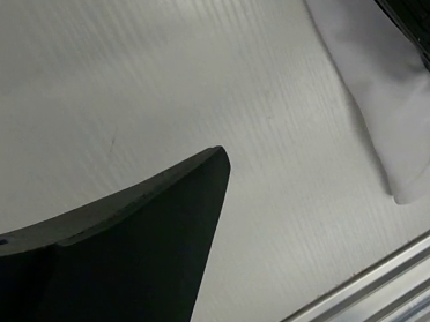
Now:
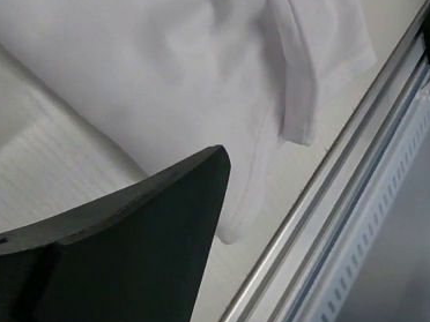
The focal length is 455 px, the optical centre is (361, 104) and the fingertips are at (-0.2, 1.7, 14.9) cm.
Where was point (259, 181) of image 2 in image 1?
out of view
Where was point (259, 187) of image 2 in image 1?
out of view
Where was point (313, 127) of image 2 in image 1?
out of view
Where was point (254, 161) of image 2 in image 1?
out of view
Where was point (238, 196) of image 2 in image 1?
[415, 172]
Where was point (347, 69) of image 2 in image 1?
out of view
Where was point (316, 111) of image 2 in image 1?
out of view
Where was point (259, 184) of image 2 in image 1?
out of view
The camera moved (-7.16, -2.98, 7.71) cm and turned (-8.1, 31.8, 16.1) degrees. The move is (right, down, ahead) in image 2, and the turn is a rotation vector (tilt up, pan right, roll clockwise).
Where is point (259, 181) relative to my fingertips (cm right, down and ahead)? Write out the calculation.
Same point in image 1: out of view, so can't triangulate
Estimated depth ≈ 24.6 cm
Right of the camera = (x − centre x) × depth / focal length = (259 − 361) × 24.6 / 455 = -5.5 cm
Down from the camera = (y − centre y) × depth / focal length = (181 − 104) × 24.6 / 455 = 4.2 cm
Offset = (right, down, depth) − fingertips = (-5.5, 4.2, 24.6) − (-0.2, 1.7, 14.9) = (-5.3, 2.5, 9.7) cm
Is that point where the fingertips would close? no
